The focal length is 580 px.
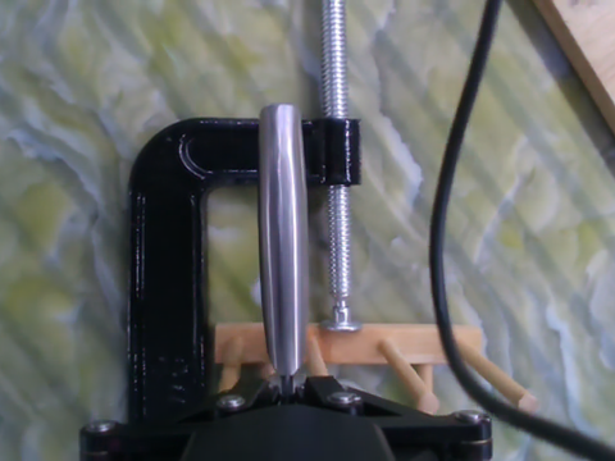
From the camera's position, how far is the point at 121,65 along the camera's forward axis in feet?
1.108

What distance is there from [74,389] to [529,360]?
10.92 inches

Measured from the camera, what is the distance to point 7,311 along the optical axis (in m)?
0.342

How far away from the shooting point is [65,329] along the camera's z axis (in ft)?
1.132

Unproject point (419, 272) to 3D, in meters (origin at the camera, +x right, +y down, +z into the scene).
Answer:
(0.069, 0.025, 0.355)

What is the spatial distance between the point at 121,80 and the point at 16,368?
18.2cm

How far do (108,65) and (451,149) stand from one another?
0.689ft

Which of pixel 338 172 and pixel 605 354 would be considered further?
pixel 605 354

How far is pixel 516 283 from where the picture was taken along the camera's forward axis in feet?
1.177

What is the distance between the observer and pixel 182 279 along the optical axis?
33.4 cm

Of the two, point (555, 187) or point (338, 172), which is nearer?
point (338, 172)

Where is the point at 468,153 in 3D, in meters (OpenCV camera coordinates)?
(0.097, -0.047, 0.353)

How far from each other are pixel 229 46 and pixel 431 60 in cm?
12.0

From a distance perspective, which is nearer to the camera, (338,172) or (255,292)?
(338,172)

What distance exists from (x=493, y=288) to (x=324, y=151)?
136 mm

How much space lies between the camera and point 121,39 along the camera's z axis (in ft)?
1.105

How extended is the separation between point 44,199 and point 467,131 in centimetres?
25.5

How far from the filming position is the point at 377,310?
13.98 inches

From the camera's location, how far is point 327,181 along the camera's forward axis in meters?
0.329

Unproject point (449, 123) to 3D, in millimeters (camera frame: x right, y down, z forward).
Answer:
(85, -65, 351)

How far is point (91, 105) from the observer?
1.109 ft
